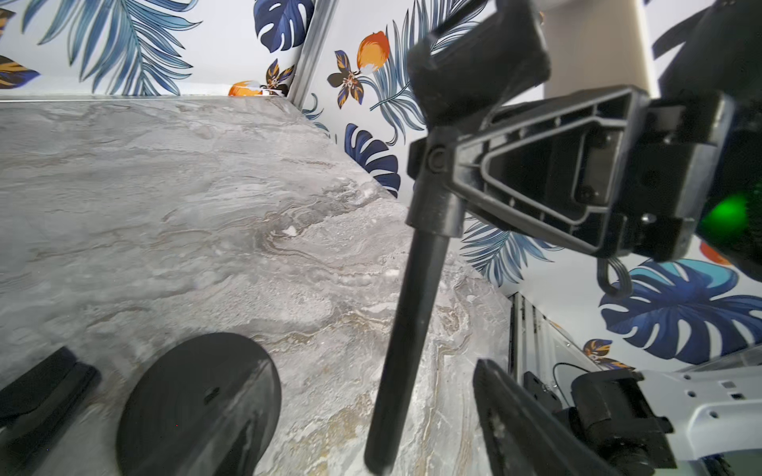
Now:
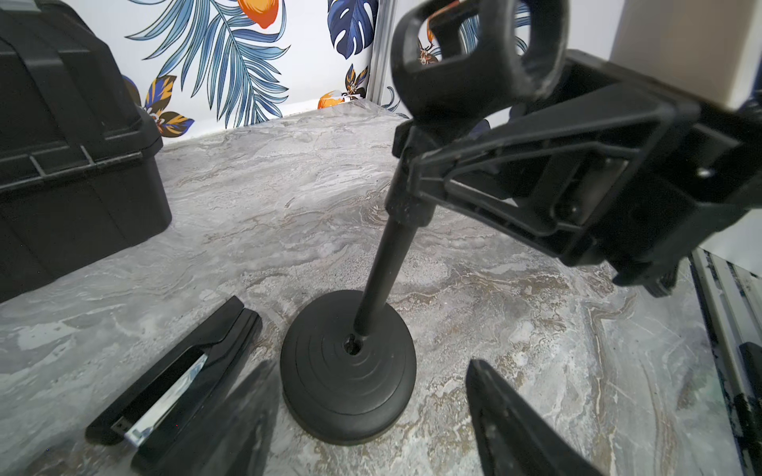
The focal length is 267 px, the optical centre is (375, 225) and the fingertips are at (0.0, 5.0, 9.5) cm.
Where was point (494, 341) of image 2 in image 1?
[358, 380]
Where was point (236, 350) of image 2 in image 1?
[56, 421]
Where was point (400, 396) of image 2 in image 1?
[256, 448]
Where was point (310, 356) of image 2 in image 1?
[160, 411]
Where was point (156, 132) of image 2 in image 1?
out of view
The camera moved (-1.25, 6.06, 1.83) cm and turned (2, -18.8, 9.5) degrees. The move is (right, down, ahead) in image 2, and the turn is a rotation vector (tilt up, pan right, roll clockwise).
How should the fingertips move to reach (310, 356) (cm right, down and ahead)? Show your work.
Same point in image 1: (160, 411)
Lens distortion: small
With the camera's turn undone = (160, 411) rotated by (-2, 18.8, -9.5) degrees = (302, 416)
Disparity in y = 416 − 356 = 60 px
Pixels from centre = 416 − 225 = 191 px
Depth = (focal length × move down − pixels from centre × move ahead) ÷ disparity = (267 × 6.06 − 191 × 1.83) ÷ 60 = (1618.02 − 349.53) ÷ 60 = 1268.49 ÷ 60 = 21.1 cm
Right of the camera ≈ -5.2 cm
Down from the camera ≈ 9.8 cm
Offset = (right, down, depth) − fingertips = (-5.2, 9.8, 21.1) − (0.0, 5.0, 9.5) = (-5.2, 4.8, 11.6) cm
Between the fingers? no
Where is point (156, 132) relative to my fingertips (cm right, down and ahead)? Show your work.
Same point in image 1: out of view, so can't triangulate
Depth by eye ≈ 22.7 cm
Right of the camera ≈ -18.7 cm
Down from the camera ≈ -7.4 cm
Offset = (right, down, depth) − fingertips = (-18.7, -7.4, 22.7) − (0.0, 5.0, 9.5) = (-18.7, -12.4, 13.2) cm
Between the fingers? no
